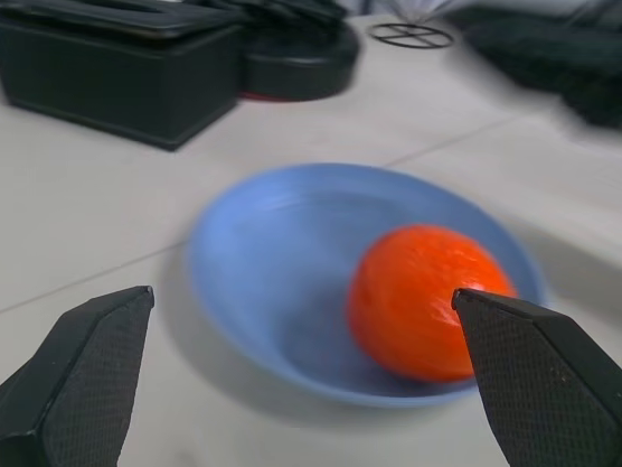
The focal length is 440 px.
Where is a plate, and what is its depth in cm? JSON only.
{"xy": [264, 255], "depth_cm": 26.7}
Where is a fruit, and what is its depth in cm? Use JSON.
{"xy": [426, 301], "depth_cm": 17.5}
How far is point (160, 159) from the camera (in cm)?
36.4
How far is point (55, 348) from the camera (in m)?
0.070
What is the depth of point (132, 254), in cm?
26.4
